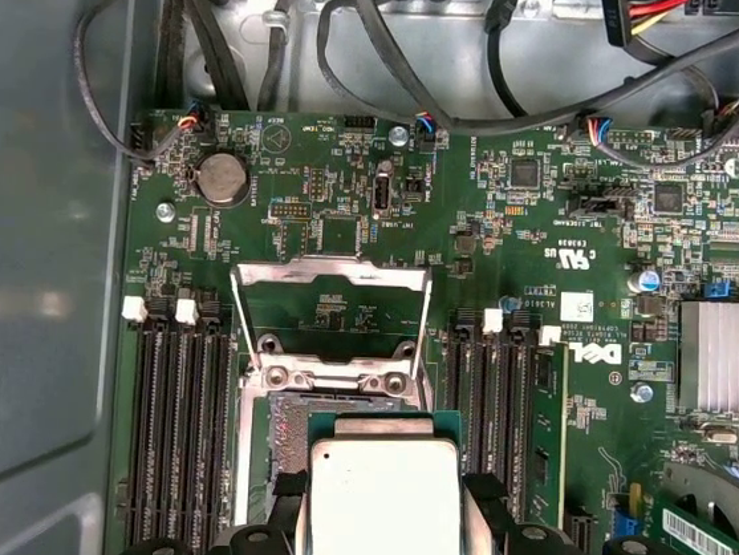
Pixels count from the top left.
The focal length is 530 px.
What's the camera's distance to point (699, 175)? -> Roughly 21.5 cm from the viewpoint.
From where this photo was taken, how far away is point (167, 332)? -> Maybe 20.6 cm.
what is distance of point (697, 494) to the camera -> It's 16.5 cm away.
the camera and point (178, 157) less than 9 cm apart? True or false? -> false
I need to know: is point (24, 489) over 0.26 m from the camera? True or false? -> false
